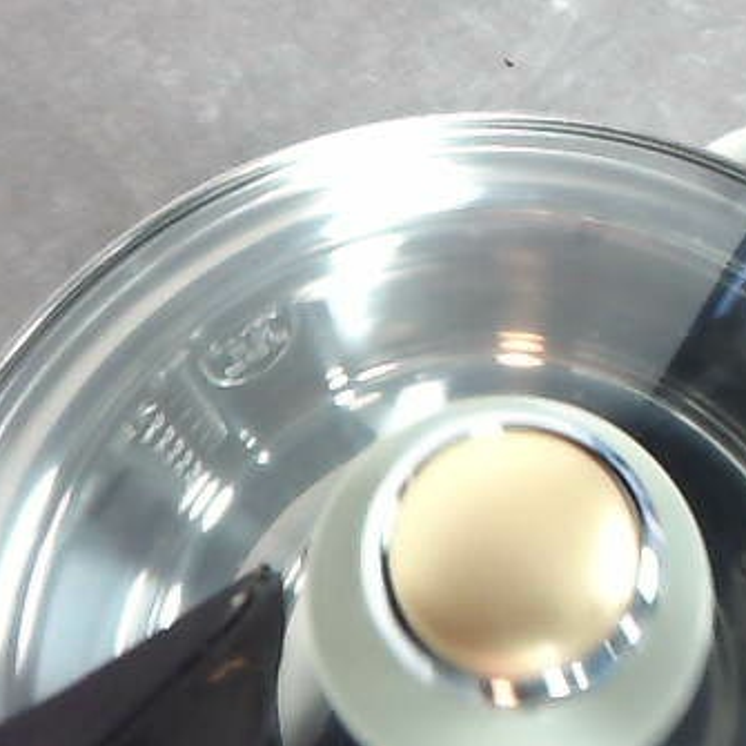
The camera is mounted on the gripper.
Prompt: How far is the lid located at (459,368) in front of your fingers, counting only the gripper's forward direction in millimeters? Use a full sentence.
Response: Ignoring sideways offset, the lid located at (459,368) is ahead of the fingertips along the approach axis by 161 mm.

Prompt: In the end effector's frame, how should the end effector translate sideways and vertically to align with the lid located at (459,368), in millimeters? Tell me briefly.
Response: Shift 14 mm left and 24 mm down.

